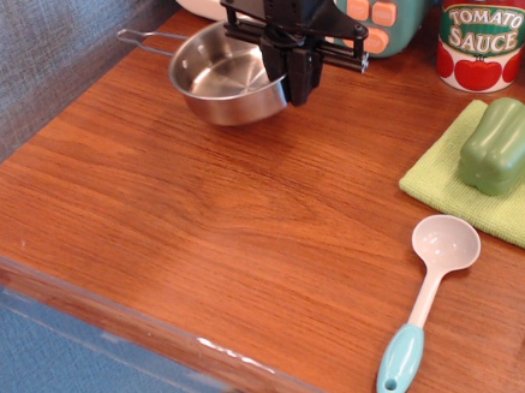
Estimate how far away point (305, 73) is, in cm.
47.6
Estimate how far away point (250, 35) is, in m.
0.485
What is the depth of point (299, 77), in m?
0.481
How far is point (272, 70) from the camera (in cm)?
48.7
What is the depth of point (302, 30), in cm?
45.4
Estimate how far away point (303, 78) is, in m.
0.480
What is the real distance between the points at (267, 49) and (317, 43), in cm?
3.4
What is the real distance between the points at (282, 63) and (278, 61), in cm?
0.9
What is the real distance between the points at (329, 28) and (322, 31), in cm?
0.6
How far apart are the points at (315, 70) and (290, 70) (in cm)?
3.7
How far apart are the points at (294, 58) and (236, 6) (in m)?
0.050
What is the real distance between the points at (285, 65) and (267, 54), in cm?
2.2
